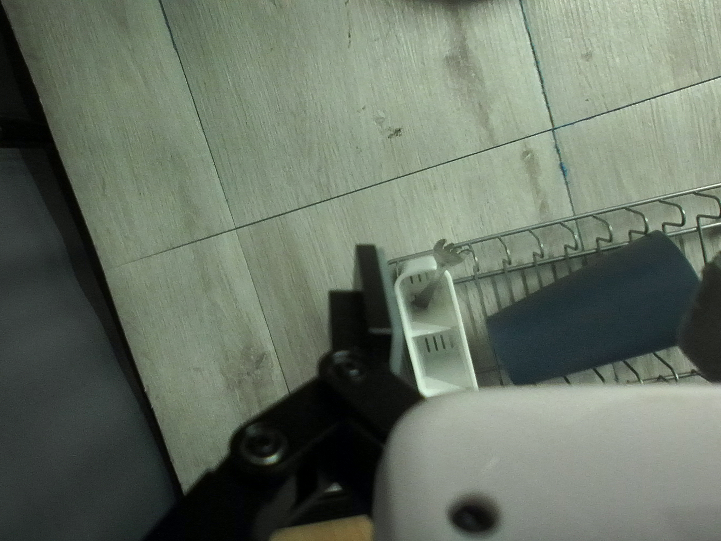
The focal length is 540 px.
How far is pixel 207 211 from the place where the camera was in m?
0.54

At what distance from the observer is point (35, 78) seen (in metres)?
0.53

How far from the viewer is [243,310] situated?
1.805 feet

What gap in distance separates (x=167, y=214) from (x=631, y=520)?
53.4 cm

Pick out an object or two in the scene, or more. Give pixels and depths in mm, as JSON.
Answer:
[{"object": "white cutlery holder", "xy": [439, 340], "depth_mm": 458}, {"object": "blue cup", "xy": [593, 312], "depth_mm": 433}]

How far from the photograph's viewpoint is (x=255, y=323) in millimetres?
551

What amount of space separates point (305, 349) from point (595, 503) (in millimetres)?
492

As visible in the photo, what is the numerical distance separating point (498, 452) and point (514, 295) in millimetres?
459

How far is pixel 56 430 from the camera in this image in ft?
1.62

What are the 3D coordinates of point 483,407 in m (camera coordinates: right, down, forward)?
(0.018, 0.020, 0.080)

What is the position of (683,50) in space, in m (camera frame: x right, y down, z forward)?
(0.264, -0.180, 0.465)

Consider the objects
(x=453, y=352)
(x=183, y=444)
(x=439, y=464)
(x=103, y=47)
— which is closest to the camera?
(x=439, y=464)

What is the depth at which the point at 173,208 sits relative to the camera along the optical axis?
0.54 m

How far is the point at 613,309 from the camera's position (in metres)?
0.43

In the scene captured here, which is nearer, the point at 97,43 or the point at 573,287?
the point at 573,287

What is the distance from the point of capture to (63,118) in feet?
1.75

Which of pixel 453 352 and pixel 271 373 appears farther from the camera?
pixel 271 373

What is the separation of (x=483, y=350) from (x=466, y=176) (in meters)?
0.17
